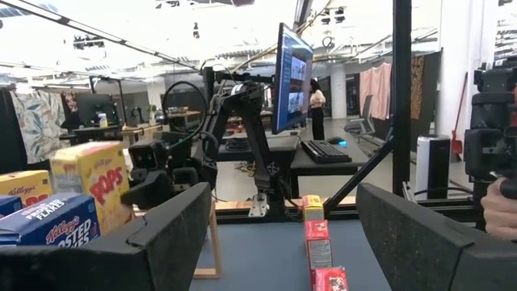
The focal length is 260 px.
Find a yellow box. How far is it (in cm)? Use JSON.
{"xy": [311, 201], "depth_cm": 60.7}
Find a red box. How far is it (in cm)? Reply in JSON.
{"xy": [331, 276], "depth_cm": 35.1}
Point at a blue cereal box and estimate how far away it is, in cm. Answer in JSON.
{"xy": [56, 222], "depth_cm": 19.9}
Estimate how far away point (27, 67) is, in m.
4.714
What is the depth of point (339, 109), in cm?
499.0
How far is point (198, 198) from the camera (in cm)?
9.0
